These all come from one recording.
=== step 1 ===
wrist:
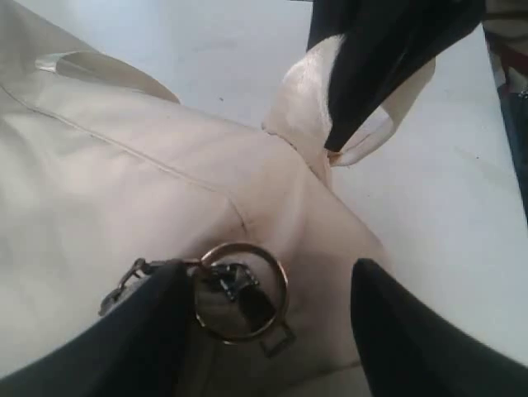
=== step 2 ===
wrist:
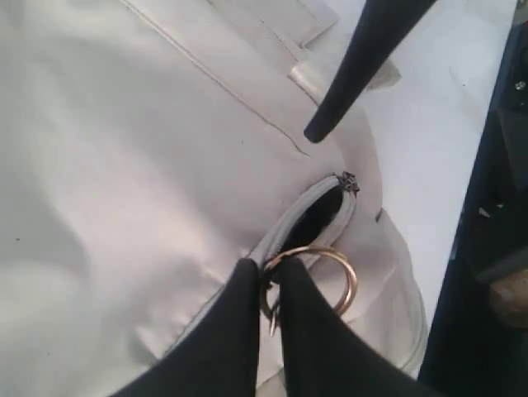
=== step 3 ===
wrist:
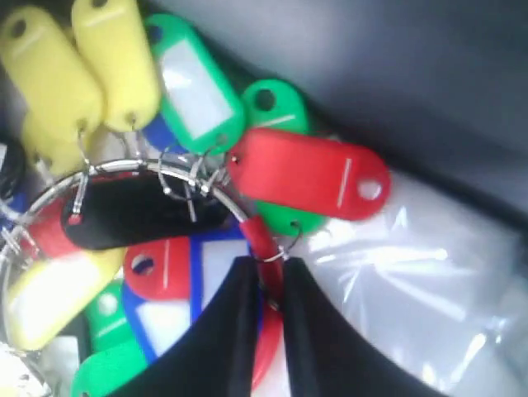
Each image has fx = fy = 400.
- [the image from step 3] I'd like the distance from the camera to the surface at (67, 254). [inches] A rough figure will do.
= 5
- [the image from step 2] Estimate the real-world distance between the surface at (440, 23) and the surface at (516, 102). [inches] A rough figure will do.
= 4
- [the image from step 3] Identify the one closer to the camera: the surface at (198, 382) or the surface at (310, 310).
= surface at (198, 382)
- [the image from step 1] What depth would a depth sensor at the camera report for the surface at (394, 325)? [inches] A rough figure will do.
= 3
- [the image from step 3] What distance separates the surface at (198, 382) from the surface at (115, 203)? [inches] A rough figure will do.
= 3
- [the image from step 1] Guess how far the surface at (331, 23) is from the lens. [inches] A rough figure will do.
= 6
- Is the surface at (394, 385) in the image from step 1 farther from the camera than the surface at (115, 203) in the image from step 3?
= Nope
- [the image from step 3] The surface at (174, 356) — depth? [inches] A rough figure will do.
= 3
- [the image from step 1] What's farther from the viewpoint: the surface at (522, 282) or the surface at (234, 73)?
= surface at (234, 73)
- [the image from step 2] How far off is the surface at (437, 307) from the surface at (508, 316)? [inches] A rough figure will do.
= 4
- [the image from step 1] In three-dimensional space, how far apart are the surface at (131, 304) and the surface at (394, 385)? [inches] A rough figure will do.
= 2
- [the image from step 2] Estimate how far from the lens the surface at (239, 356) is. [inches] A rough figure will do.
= 3
